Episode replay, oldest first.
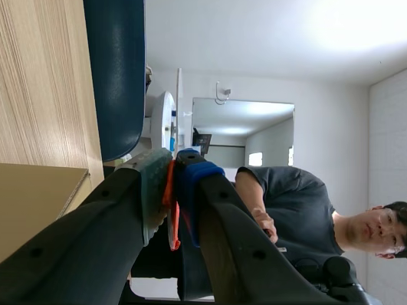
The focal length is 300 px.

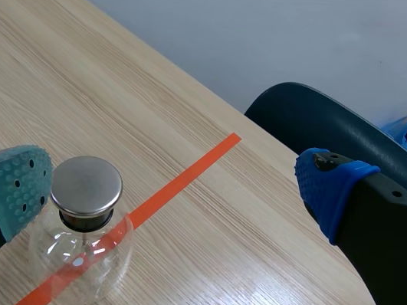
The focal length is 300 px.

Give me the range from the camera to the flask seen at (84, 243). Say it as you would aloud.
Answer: Twenty-four centimetres
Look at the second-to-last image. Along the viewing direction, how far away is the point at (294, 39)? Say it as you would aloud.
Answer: One hundred ninety-nine centimetres
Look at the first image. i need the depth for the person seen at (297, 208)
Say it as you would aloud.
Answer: One hundred fourteen centimetres
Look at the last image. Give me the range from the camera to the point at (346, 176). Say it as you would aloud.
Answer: Nine centimetres
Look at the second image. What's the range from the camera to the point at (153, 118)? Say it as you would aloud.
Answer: Fifty centimetres
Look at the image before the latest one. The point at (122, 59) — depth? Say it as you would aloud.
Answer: Fifty-four centimetres
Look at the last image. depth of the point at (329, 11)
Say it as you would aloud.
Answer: One hundred four centimetres
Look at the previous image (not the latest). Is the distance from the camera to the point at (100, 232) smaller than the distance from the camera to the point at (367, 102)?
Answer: Yes
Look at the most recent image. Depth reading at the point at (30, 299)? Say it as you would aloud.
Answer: Twenty-eight centimetres
